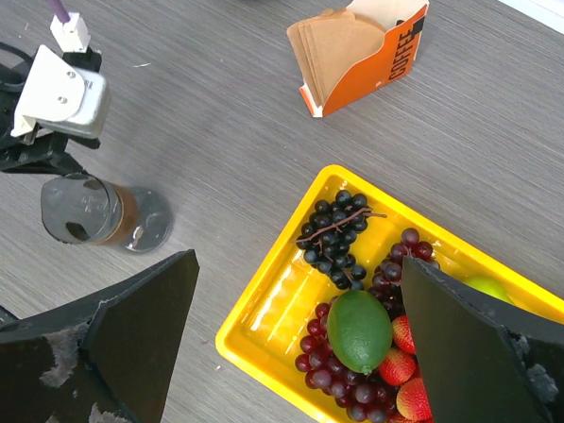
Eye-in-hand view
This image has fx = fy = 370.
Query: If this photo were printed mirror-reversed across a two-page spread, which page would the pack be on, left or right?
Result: left
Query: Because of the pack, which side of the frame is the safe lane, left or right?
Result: left
